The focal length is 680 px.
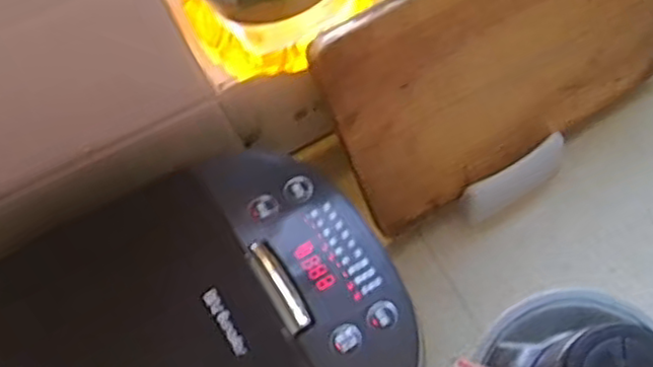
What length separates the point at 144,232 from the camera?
62.3 cm

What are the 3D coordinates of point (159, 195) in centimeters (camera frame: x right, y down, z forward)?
(-13.9, 0.9, 61.7)

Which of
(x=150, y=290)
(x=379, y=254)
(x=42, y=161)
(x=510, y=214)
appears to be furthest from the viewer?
(x=510, y=214)

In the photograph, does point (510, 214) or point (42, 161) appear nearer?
point (42, 161)

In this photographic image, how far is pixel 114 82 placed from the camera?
531 millimetres

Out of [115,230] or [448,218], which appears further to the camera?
[448,218]

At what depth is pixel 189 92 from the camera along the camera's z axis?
0.543m

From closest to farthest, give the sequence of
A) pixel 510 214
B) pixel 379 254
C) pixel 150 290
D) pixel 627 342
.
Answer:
pixel 627 342 → pixel 379 254 → pixel 150 290 → pixel 510 214

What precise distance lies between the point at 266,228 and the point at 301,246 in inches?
1.17

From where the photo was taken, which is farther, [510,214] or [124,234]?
[510,214]

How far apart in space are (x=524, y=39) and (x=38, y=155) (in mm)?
414

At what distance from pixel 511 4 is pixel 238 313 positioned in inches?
14.21

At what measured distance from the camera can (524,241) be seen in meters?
0.701

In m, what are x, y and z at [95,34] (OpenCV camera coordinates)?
(-0.153, -0.101, 0.490)

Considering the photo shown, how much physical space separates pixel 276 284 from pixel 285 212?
0.056 metres

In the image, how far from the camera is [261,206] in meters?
0.518

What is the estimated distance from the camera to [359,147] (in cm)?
59.3

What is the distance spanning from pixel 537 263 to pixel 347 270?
11.52 inches

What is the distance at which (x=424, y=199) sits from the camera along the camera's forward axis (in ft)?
2.214

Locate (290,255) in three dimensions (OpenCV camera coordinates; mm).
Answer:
(-24, 51, 499)

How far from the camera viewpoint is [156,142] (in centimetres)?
58.4

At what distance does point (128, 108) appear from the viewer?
55.4cm

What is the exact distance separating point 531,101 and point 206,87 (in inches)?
12.49
